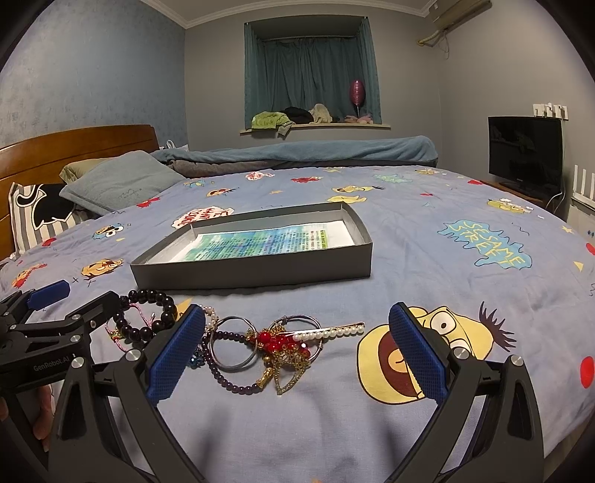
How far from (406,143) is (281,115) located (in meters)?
1.478

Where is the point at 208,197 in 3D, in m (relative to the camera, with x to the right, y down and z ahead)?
(-0.308, -0.166, 0.771)

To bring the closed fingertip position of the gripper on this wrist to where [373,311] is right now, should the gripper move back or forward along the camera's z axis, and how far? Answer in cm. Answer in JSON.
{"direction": "forward", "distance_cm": 5.4}

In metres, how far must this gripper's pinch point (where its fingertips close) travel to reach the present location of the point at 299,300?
0.083

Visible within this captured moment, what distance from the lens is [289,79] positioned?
241.4 centimetres

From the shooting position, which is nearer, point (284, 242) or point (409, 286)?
point (409, 286)

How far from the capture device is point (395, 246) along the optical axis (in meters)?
0.283

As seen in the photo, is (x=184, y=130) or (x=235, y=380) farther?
(x=184, y=130)

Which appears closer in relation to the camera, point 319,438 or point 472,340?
point 319,438

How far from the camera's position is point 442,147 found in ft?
6.605

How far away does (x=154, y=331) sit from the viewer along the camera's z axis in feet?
0.587

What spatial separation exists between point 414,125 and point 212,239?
2537mm

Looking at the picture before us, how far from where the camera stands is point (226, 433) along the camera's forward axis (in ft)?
0.347

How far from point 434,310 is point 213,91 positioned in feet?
9.069

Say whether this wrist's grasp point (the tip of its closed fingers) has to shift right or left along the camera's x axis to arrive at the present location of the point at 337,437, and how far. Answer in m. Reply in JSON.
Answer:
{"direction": "right", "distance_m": 0.025}

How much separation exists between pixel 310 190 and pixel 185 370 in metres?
0.628

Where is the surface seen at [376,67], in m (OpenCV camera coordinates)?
(0.887, -1.888, 1.797)

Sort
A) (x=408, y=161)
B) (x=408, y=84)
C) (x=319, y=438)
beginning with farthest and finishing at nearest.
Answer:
(x=408, y=84)
(x=408, y=161)
(x=319, y=438)

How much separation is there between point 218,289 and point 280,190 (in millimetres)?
553

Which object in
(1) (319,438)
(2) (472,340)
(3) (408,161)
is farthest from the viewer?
(3) (408,161)

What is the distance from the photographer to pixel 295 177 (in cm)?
95.0

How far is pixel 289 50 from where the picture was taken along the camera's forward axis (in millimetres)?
2224

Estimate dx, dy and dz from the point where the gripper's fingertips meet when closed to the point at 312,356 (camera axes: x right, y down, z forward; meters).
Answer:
(0.013, 0.047, 0.027)

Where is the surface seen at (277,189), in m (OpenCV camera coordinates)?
(-0.055, -0.185, 0.761)

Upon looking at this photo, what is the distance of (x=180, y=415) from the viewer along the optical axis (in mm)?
115

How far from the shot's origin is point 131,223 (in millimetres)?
547

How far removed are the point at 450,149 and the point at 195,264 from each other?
2.569 meters
